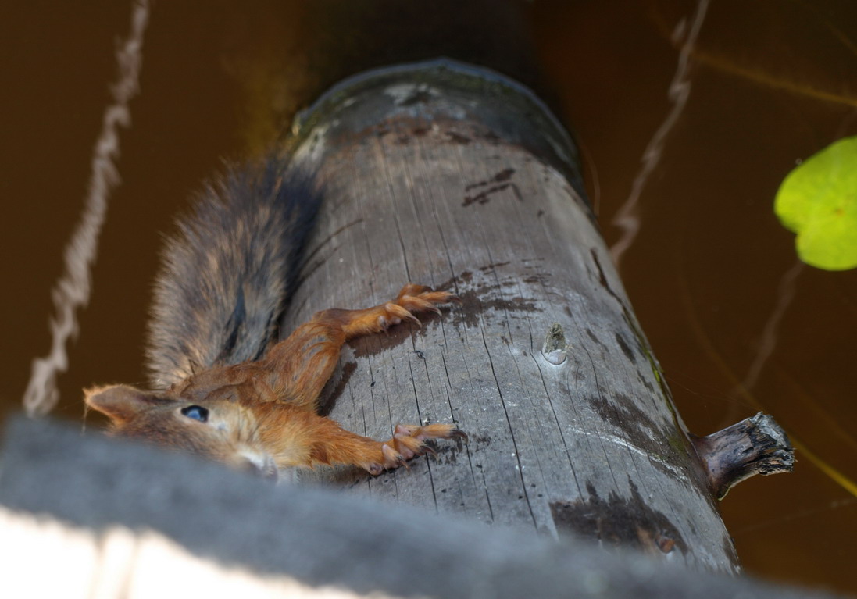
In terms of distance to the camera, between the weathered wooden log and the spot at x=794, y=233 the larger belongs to the spot at x=794, y=233.
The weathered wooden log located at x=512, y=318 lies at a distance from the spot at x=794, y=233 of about 353 mm.
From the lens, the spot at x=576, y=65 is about 818 mm away.
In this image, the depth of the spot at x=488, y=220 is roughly 629 mm.
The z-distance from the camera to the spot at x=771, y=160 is 816 mm.
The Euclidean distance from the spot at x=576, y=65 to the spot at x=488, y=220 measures 237 mm.
